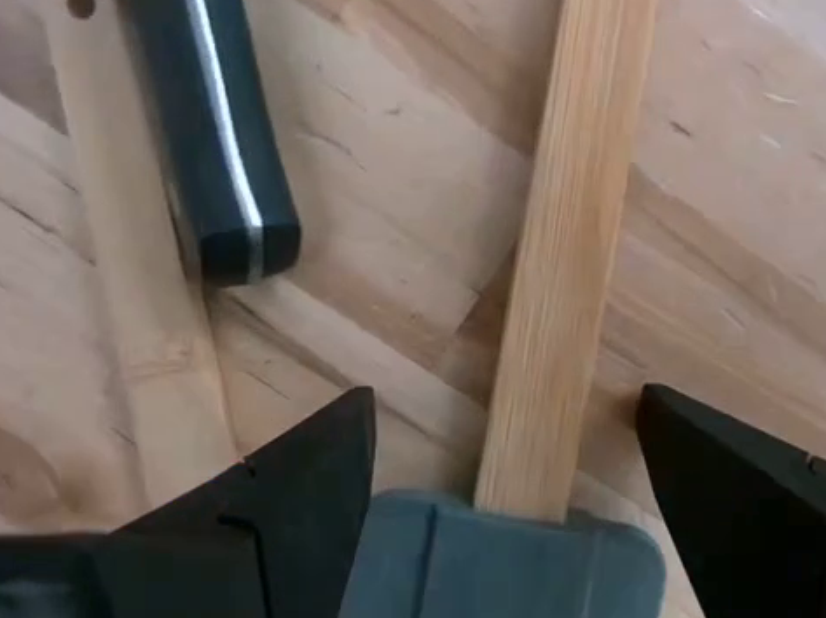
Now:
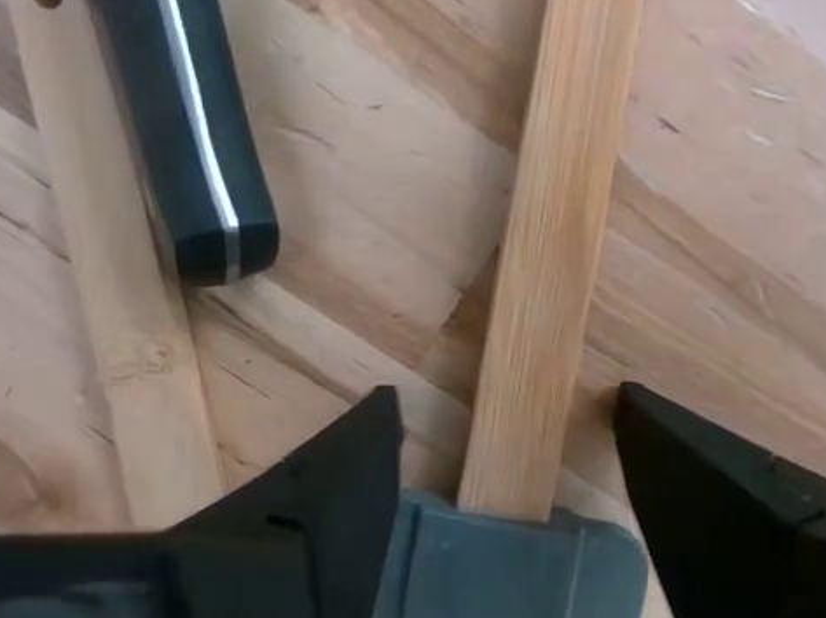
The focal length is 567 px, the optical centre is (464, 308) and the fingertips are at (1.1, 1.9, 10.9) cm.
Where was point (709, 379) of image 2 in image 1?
[724, 380]
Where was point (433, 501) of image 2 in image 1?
[450, 502]
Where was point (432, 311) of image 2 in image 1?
[448, 312]
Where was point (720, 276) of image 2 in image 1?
[733, 278]
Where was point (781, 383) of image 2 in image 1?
[796, 383]
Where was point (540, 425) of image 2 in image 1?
[556, 426]
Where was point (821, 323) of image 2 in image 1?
out of view
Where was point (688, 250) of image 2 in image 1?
[701, 252]
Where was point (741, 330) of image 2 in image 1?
[754, 332]
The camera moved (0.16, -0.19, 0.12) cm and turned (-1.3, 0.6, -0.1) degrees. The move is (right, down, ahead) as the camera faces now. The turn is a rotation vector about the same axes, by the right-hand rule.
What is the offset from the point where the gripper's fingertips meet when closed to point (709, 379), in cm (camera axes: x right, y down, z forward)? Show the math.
Same point in image 1: (724, 380)
Lens distortion: small
Corrected for the turn = (724, 380) rotated by (1.3, -0.6, 0.1) degrees = (716, 367)
Disparity in y = 367 − 379 = -12 px
Pixels from centre = 367 − 308 = 59 px
Depth = (focal length × move down − pixels from centre × move ahead) ÷ disparity = (567 × (-0.19) − 59 × 0.12) ÷ (-12) = (-107.73 − 7.08) ÷ (-12) = -114.81 ÷ (-12) = 9.6 cm
Right of the camera = (x − centre x) × depth ÷ focal length = (709 − 464) × 9.6 ÷ 567 = 4.1 cm
Down from the camera = (y − centre y) × depth ÷ focal length = (379 − 308) × 9.6 ÷ 567 = 1.2 cm
From the fingertips = (right, down, depth) − fingertips = (4.1, 1.2, 9.6) − (1.1, 1.9, 10.9) = (3.0, -0.7, -1.3) cm
Between the fingers? maybe
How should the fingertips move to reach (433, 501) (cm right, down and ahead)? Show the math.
Same point in image 1: (450, 502)
Lens distortion: small, but the point shifts too little to triangulate reliably
Estimated depth ≈ 9.1 cm
Right of the camera = (x − centre x) × depth ÷ focal length = (433 − 464) × 9.1 ÷ 567 = -0.5 cm
Down from the camera = (y − centre y) × depth ÷ focal length = (501 − 308) × 9.1 ÷ 567 = 3.1 cm
From the fingertips = (right, down, depth) − fingertips = (-0.5, 3.1, 9.1) − (1.1, 1.9, 10.9) = (-1.6, 1.2, -1.8) cm
Between the fingers? yes
